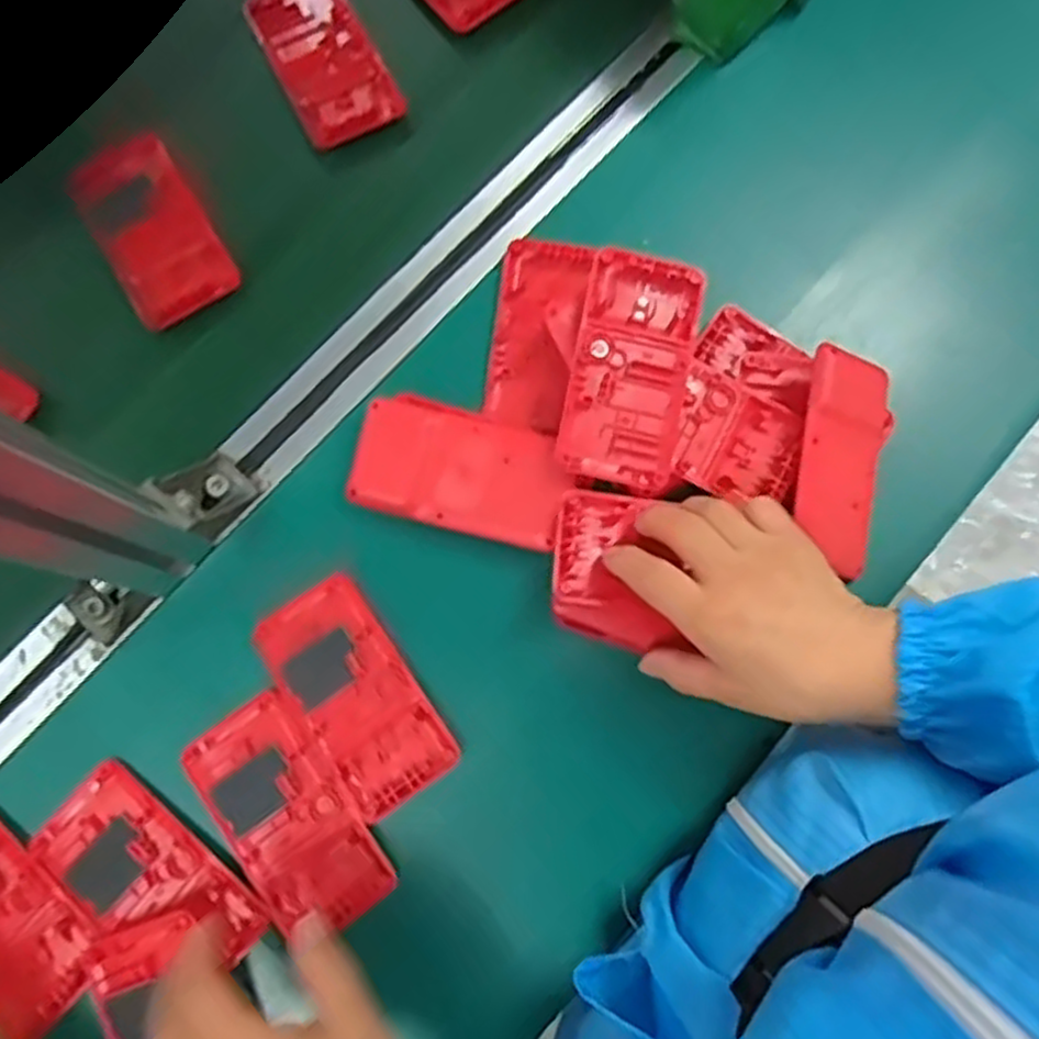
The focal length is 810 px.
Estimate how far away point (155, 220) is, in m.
0.475
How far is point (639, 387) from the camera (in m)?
0.413
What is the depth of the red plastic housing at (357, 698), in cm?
42.4
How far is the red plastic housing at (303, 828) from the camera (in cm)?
41.3
